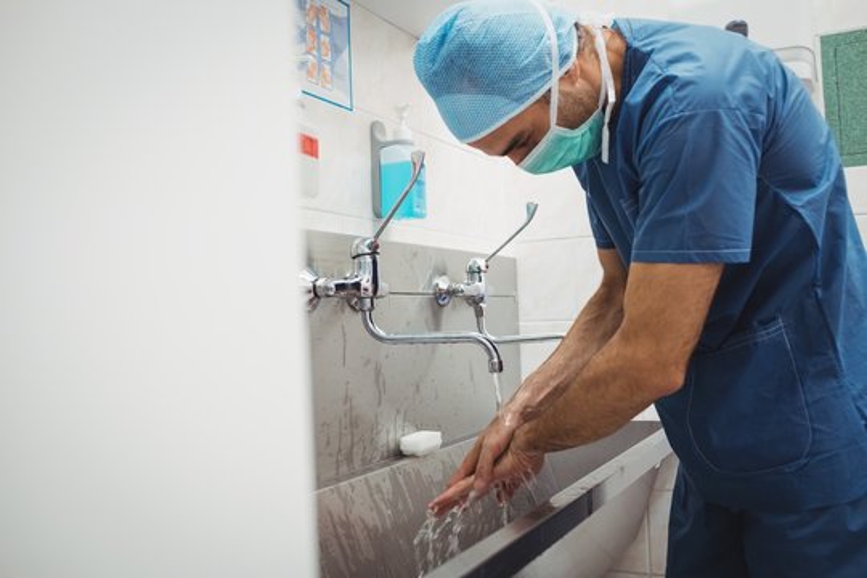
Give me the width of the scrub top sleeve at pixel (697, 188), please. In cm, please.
21 cm.

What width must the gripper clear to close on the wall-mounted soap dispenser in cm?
10 cm.

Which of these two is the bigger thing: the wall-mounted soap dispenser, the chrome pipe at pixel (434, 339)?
The chrome pipe.

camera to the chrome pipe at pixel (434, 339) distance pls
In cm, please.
202 cm.

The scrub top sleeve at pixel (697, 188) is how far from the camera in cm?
143 cm.

